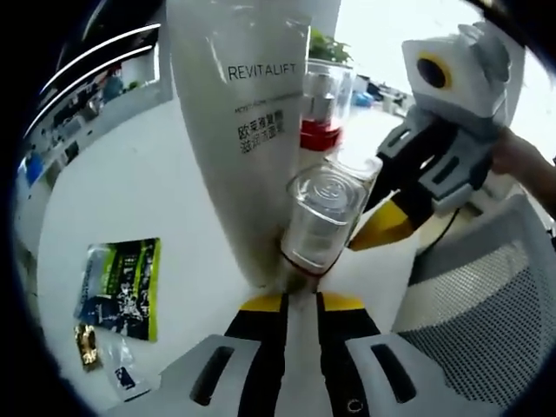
depth of the red collar at pixel (320,135)

approximately 87 mm

Okay, the tall white REVITALIFT tube at pixel (252,130) versus the point at (169,178): which one's closer to the camera?

the tall white REVITALIFT tube at pixel (252,130)

Please report the distance between the lens and the point at (372,127).

approximately 493 mm

Which is further off, the point at (261,216) or the point at (222,251)?

the point at (222,251)

hey which is further back, the point at (347,183) or the point at (138,217)

the point at (138,217)

Calculate the distance from the tall white REVITALIFT tube at pixel (252,130) to the red collar at pixel (320,135).

approximately 48 mm

